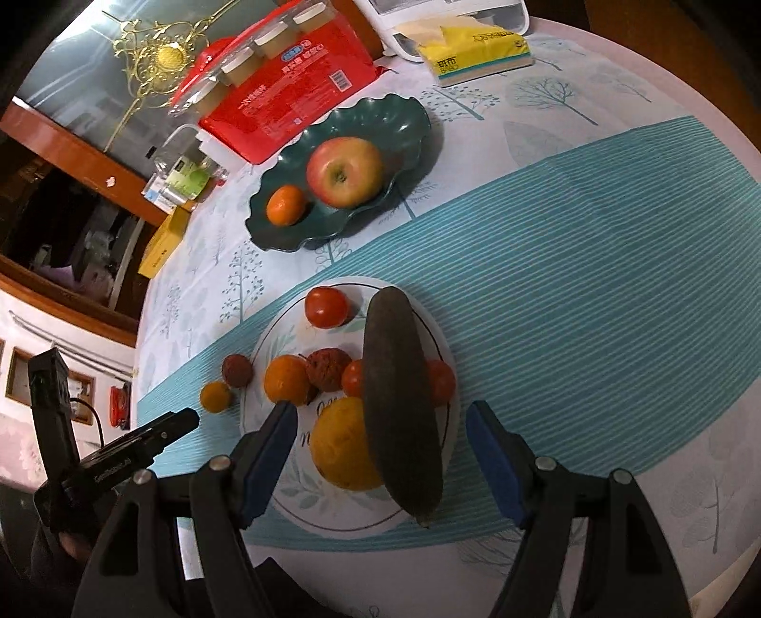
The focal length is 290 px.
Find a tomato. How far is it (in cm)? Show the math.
Location: (326, 307)
Edge pixels: (326, 287), (326, 328)
Size in the image = 328 - 287 = 41 px
Real size ≈ 3.0 cm
Depth = focal length * real size / size in the image = 290 * 3.0 / 41 = 21.2 cm
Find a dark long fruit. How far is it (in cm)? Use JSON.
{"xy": [400, 417], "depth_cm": 12.3}
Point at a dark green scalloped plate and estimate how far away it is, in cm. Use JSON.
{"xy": [395, 123], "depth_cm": 27.2}
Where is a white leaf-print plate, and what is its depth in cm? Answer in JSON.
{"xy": [305, 498], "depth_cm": 19.1}
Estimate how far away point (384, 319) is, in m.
0.160
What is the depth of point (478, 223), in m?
0.196
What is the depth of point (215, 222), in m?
0.443
